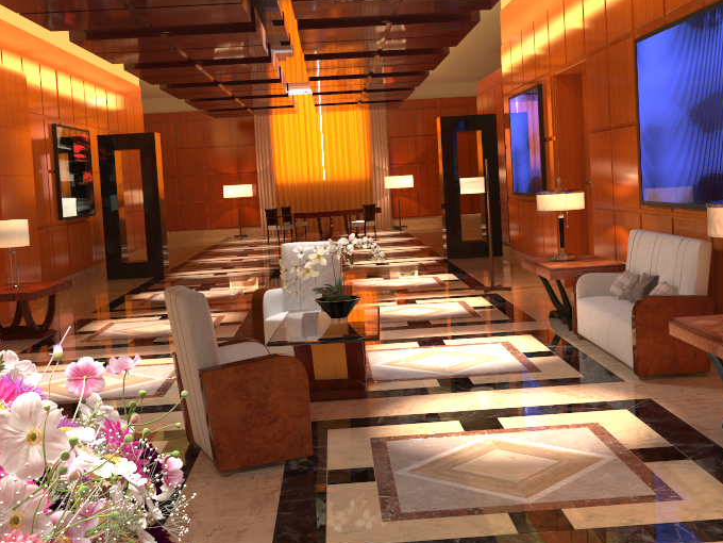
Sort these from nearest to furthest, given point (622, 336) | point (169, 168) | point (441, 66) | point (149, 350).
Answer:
point (622, 336) < point (149, 350) < point (441, 66) < point (169, 168)

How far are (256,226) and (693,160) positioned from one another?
21.6 m

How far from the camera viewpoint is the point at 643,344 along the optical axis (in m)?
6.47

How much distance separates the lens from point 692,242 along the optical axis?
665cm

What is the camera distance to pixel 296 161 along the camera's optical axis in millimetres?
27635

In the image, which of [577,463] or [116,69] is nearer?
[577,463]

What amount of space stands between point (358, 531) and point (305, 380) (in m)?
1.13

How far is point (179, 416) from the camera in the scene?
6.31m

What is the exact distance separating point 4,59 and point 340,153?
16081 mm

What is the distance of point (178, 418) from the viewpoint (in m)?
6.26

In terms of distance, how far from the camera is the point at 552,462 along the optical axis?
4869 millimetres

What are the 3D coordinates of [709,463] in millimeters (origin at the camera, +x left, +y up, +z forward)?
(-1728, -951, 4701)

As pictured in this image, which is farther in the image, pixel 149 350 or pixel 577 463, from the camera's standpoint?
pixel 149 350

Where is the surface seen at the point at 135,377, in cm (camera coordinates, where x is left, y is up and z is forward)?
(183, -86, 772)

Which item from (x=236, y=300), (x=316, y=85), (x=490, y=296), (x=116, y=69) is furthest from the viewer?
(x=116, y=69)

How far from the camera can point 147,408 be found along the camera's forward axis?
6.61 m

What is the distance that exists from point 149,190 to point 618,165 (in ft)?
31.1

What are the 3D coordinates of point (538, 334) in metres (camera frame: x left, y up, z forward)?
(-1.61, -0.57, 8.57)

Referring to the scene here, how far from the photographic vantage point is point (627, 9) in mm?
8422

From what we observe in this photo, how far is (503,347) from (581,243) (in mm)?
4062

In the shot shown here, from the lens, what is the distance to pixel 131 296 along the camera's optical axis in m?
13.6

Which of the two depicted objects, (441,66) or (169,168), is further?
(169,168)

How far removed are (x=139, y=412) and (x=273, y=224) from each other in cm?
1705
